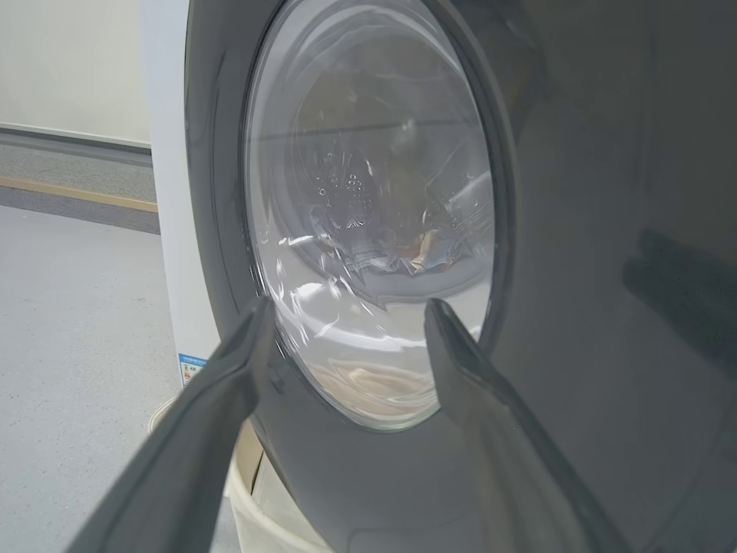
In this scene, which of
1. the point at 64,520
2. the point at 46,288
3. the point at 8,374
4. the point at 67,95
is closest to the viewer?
the point at 64,520

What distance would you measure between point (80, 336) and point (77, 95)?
894 mm

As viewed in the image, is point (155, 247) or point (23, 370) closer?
point (23, 370)

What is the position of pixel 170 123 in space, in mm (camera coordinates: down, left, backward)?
(-168, 217, -399)

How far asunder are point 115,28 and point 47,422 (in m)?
1.116

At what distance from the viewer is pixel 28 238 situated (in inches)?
41.03

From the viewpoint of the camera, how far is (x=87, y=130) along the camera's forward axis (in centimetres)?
123.0

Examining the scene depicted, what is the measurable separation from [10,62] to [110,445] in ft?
4.363

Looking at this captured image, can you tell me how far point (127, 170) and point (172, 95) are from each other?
1.095 metres

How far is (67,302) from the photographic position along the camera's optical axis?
33.85 inches

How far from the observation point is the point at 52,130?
1231 mm

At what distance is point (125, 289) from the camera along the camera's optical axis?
0.932 meters

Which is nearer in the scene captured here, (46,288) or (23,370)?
(23,370)

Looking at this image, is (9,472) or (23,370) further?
(23,370)

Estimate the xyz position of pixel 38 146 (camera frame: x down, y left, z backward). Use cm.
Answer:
(-45.2, 114.7, -122.2)

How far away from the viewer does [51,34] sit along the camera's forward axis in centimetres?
106.5

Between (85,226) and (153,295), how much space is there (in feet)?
1.518

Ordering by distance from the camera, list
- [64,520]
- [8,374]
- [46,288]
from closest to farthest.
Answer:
[64,520] < [8,374] < [46,288]

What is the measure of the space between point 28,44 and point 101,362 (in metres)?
1.111

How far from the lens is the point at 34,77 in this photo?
1136 millimetres

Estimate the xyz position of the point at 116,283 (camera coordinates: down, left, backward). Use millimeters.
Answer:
(18, 657, -952)

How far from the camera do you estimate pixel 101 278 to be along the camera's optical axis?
3.144ft

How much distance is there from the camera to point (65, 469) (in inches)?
21.28
